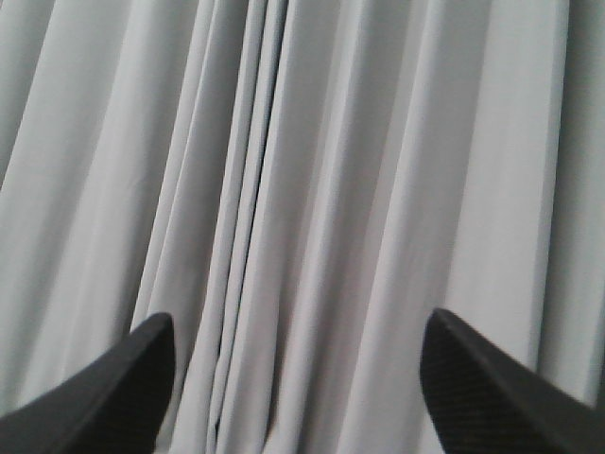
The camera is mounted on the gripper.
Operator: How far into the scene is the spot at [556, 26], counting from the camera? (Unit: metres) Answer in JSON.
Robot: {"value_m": 0.606}
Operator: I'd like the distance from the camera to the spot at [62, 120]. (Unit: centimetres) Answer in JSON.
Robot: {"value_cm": 85.0}
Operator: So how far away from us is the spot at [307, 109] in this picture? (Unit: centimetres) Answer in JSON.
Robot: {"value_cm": 72.4}
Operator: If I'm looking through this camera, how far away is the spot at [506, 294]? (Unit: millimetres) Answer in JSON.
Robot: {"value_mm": 611}
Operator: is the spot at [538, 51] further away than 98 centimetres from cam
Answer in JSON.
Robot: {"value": false}
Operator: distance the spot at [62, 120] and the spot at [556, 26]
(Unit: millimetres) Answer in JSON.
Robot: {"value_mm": 809}
